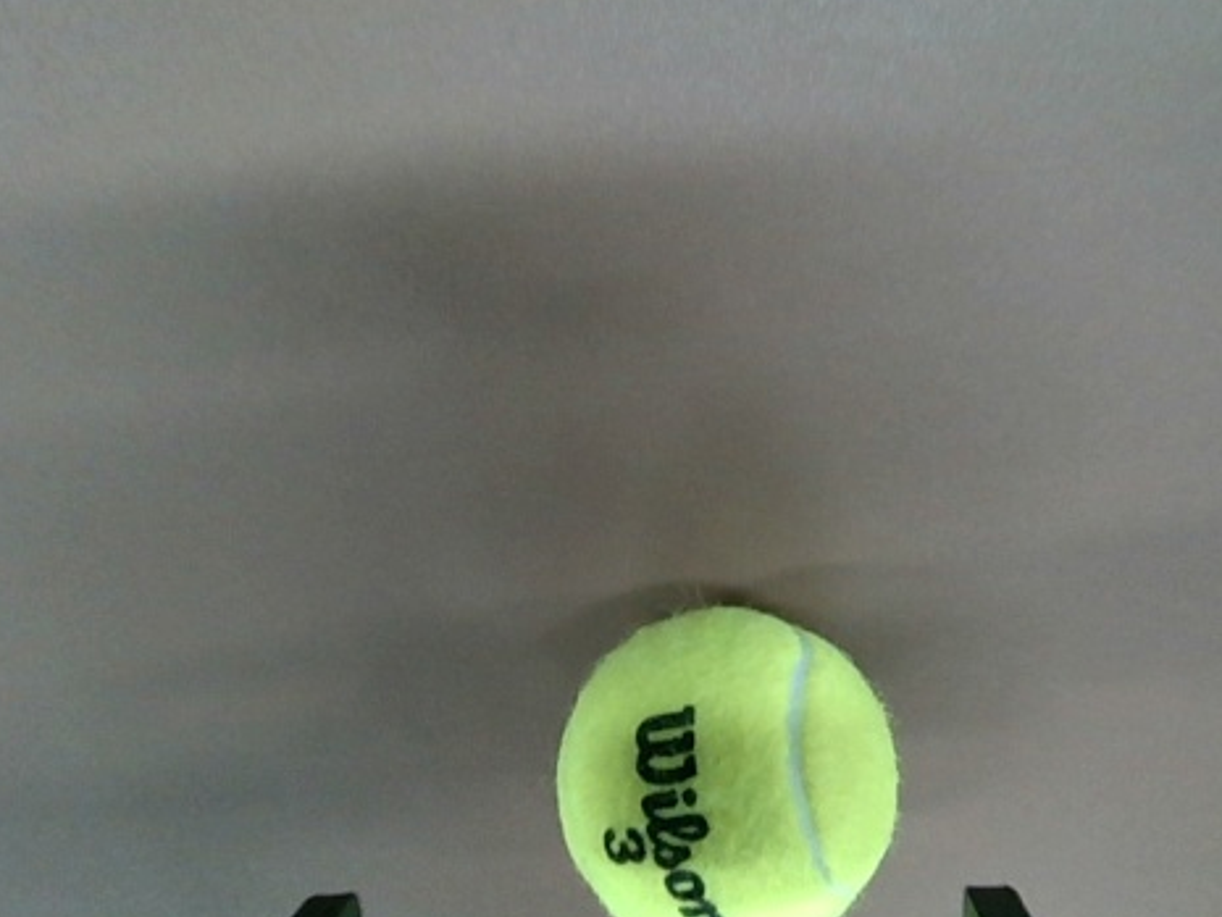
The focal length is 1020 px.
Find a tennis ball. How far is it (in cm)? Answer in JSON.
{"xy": [729, 776], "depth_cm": 17.1}
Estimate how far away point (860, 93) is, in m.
0.18
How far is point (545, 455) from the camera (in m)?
0.21
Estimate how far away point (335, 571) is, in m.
0.22
